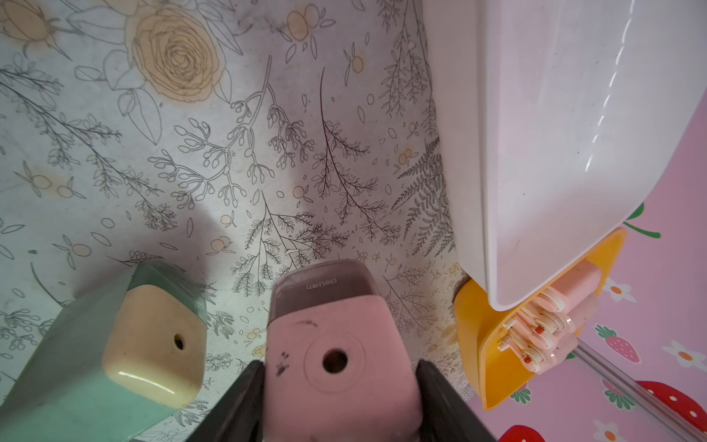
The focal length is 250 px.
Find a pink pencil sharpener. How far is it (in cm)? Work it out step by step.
Location: (336, 344)
Edges: (266, 350), (406, 350)
Size in the image = 406 - 266 = 140 px
True size ~ 5.4 cm
Depth = focal length * true size / size in the image = 250 * 5.4 / 140 = 9.6 cm
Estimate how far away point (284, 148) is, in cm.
17.0
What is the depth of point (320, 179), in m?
0.19
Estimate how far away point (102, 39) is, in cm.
11.5
